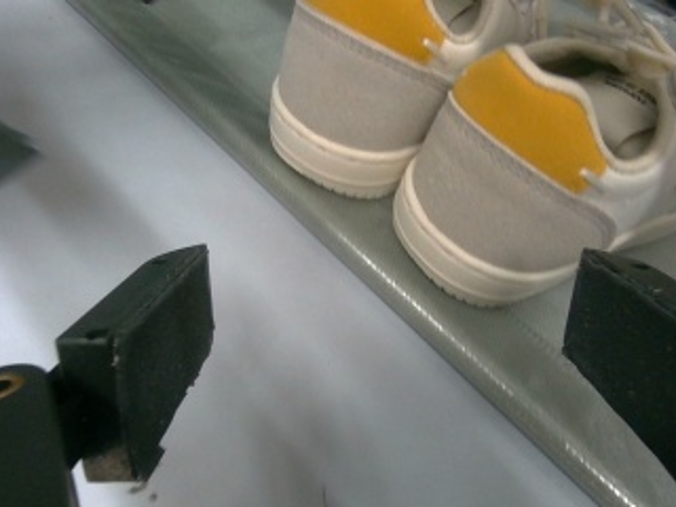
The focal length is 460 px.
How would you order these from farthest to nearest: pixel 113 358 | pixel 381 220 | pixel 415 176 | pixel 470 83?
pixel 381 220, pixel 415 176, pixel 470 83, pixel 113 358

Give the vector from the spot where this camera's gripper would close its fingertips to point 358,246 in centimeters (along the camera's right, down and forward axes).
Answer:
(-0.4, -0.9, 4.1)

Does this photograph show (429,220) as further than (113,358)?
Yes

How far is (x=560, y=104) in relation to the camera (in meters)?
0.105

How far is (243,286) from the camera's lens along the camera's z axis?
0.145 m

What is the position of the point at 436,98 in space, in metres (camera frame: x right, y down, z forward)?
(0.029, -0.045, 0.133)

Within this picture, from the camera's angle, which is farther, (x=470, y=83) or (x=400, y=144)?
(x=400, y=144)

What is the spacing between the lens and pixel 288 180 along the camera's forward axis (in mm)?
164

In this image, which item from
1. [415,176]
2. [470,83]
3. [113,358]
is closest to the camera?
[113,358]

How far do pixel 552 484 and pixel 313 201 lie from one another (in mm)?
111

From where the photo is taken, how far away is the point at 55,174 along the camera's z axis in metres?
0.159

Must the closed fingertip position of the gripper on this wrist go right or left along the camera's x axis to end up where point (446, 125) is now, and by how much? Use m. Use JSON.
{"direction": "right", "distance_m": 0.019}

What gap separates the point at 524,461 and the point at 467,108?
0.098m

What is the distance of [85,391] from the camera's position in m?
0.064

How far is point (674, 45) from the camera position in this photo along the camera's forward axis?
264 millimetres

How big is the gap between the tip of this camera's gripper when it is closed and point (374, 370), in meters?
0.037

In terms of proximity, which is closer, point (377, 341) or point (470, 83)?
point (470, 83)

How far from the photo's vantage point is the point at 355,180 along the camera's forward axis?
15.4 cm

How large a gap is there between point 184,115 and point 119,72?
3.7 centimetres

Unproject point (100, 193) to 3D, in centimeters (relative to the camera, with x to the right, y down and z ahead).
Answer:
(-8.1, -2.1, 15.7)

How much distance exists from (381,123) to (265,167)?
0.161 ft

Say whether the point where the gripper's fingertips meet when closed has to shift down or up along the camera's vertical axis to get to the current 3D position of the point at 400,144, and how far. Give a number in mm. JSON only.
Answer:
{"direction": "up", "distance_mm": 41}

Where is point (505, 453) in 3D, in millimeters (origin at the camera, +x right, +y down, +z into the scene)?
(47, 56, 127)

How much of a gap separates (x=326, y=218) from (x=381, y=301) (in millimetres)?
34

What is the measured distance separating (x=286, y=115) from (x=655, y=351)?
0.122 metres

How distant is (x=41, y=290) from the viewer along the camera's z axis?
13.5 centimetres

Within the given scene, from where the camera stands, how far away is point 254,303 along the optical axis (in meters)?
0.142
